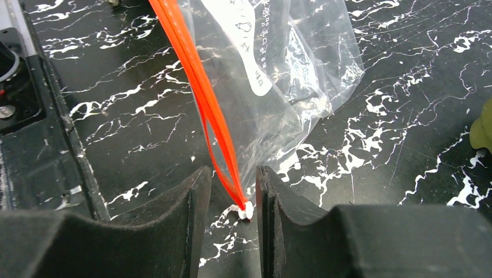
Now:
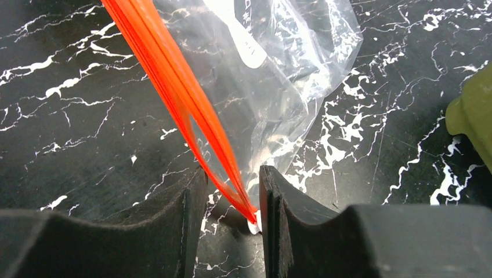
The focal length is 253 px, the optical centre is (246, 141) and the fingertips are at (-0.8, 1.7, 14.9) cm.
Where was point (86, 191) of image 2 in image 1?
[160, 179]
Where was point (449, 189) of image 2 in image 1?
[467, 197]
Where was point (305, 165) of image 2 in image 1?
[327, 170]
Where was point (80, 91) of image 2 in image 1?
[158, 109]
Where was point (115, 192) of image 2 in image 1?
[179, 181]
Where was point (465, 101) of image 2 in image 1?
[483, 118]
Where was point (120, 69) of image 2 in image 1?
[185, 93]
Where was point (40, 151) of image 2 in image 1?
[131, 150]
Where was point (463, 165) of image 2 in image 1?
[486, 177]
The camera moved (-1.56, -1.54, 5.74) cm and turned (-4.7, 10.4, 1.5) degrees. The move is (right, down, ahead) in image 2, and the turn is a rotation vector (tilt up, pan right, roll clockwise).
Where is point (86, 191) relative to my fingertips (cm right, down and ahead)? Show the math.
Match in image 1: (160, 179)
Lens distortion: small
Corrected for the turn = (160, 179) rotated by (4.7, -10.4, -1.5) degrees = (107, 163)
Shift in y = 163 - 191 = -28 px
Pixels from centre = 163 - 141 = 22 px
Depth = (focal length · move down - pixels from centre · move ahead) / shift = (253 · (-1.54) - 22 · 5.74) / (-28) = (-389.62 - 126.28) / (-28) = -515.9 / (-28) = 18.4 cm
Right of the camera ≈ -11.8 cm
Down from the camera ≈ 3.7 cm
From the fingertips = (right, down, depth) - fingertips = (-11.8, 3.7, 18.4) - (-0.8, 1.7, 14.9) = (-11.0, 2.0, 3.5) cm
Between the fingers? no
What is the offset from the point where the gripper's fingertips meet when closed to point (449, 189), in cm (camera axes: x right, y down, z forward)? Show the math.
Match in image 1: (467, 197)
Lens distortion: small
Corrected for the turn = (467, 197) rotated by (4.7, -10.4, -1.5) degrees = (395, 166)
Shift in x = 395 - 449 = -54 px
Pixels from centre = 395 - 246 = 149 px
Depth = (focal length · move right - pixels from centre · move ahead) / shift = (253 · (-1.56) - 149 · 5.74) / (-54) = (-394.68 - 855.26) / (-54) = -1249.94 / (-54) = 23.1 cm
Right of the camera ≈ 18.9 cm
Down from the camera ≈ 4.4 cm
From the fingertips = (right, down, depth) - fingertips = (18.9, 4.4, 23.1) - (-0.8, 1.7, 14.9) = (19.7, 2.7, 8.2) cm
Between the fingers? no
